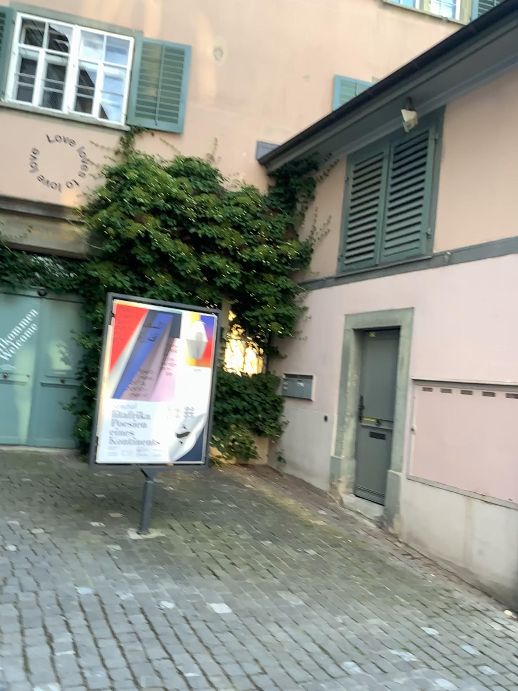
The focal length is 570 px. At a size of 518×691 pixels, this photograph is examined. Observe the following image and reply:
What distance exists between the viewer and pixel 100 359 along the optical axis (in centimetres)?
462

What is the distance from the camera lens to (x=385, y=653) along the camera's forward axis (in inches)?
130

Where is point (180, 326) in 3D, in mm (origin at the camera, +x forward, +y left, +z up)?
(4973, 669, 98)

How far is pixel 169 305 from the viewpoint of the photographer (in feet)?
16.3

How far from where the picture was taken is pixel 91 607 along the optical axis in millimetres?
3230

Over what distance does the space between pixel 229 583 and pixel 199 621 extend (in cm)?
61

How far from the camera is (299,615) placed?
359 centimetres

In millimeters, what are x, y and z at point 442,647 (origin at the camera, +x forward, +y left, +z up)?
(3500, -1124, -1887)

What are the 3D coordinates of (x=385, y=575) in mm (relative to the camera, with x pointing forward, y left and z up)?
(4547, -1012, -1875)

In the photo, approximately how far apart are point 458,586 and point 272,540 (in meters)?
1.54

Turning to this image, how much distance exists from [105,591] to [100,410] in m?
1.52

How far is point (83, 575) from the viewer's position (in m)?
3.63

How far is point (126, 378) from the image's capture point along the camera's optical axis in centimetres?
470

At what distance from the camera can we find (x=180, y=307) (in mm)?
4988

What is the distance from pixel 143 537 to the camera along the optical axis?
442 cm
